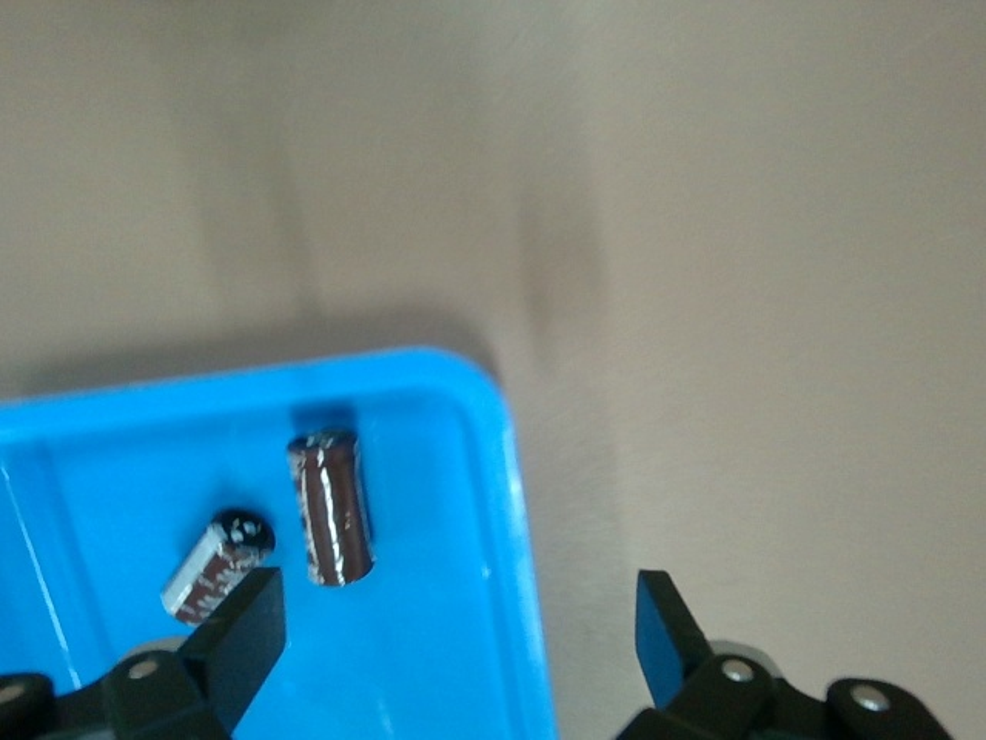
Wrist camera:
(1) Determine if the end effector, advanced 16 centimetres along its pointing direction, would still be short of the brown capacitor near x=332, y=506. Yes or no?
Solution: No
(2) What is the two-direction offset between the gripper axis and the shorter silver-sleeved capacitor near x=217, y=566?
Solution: 11.5 centimetres to the left and 3.1 centimetres down
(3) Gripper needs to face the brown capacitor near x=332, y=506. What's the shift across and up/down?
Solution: 5.8 centimetres to the left and 0.2 centimetres up
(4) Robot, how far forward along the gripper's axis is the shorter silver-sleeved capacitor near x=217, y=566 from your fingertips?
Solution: About 9.7 centimetres
